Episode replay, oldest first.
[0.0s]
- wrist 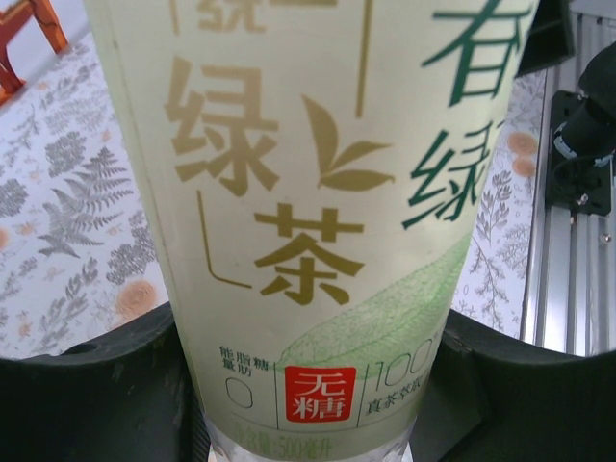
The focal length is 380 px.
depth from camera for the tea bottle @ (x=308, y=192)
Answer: 2.0 inches
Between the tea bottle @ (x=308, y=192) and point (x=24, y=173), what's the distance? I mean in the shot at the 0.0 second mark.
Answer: 21.8 inches
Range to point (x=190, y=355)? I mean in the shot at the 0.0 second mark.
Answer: 3.2 inches
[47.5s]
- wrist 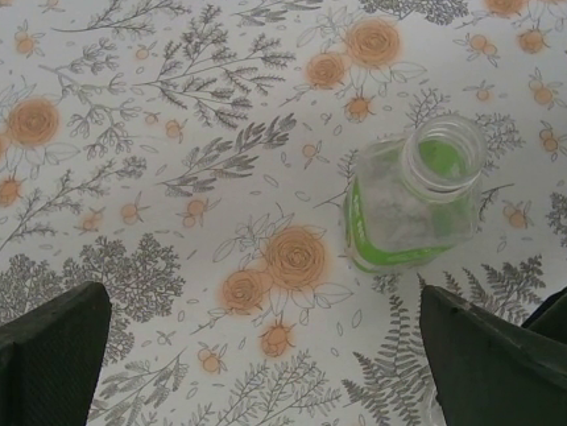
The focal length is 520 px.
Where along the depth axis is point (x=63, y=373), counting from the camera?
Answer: 4.5 inches
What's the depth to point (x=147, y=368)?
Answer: 13.2 inches
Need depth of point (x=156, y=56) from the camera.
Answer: 15.4 inches
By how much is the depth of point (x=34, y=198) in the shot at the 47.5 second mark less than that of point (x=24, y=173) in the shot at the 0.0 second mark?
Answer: 4.1 inches
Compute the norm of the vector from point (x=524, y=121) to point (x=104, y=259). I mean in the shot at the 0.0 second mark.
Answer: 22.0 inches
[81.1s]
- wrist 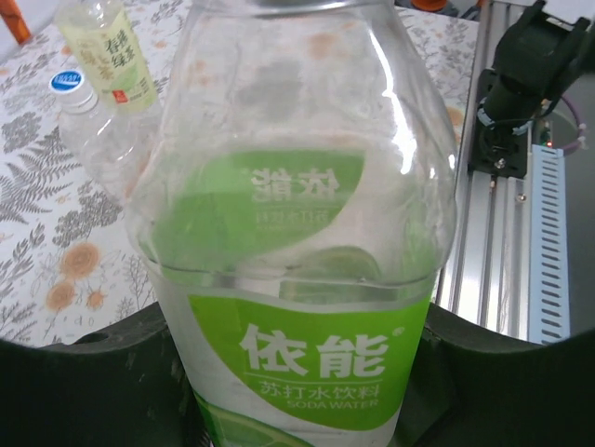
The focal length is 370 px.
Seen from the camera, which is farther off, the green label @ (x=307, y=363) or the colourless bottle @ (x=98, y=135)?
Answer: the colourless bottle
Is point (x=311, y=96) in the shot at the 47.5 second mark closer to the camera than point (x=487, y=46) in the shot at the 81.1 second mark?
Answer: yes
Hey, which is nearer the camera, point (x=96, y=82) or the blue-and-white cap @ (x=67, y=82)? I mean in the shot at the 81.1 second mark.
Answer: the blue-and-white cap @ (x=67, y=82)
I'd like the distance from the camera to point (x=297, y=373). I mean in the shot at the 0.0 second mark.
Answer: 2.7 inches
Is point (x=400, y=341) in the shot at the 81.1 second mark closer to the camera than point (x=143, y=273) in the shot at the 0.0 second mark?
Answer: yes
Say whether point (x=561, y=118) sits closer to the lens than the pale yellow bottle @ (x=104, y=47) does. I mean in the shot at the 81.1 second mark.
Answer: no
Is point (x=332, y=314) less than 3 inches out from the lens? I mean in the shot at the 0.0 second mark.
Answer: yes
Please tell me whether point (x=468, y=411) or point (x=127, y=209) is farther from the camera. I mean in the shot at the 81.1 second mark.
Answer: point (x=127, y=209)
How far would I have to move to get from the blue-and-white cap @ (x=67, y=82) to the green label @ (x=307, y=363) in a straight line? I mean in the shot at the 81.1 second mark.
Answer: 13.3 inches
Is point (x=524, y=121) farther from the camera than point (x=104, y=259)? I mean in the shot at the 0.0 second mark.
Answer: yes
